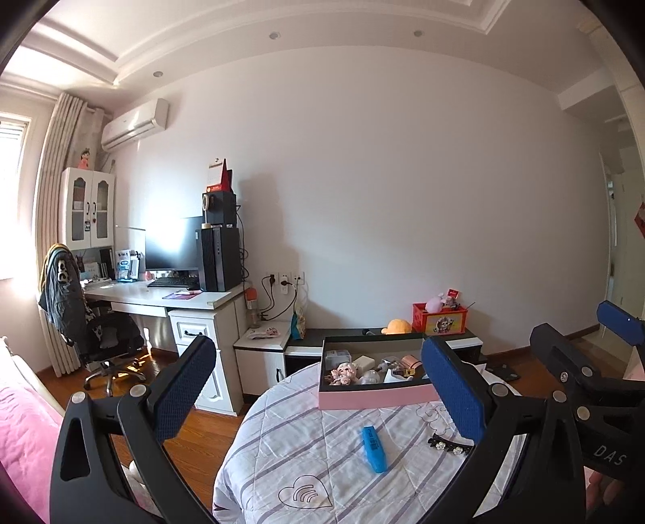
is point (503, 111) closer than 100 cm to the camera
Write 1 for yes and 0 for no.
0
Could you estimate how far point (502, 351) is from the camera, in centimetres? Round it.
It's about 156 cm away.
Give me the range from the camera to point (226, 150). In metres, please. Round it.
The camera is 1.59 m from point (226, 150).
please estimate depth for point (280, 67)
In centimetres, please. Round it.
Looks like 148 cm.
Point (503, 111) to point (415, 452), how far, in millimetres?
I'd say 2373 mm.
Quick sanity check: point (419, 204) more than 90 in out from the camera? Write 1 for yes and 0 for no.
0
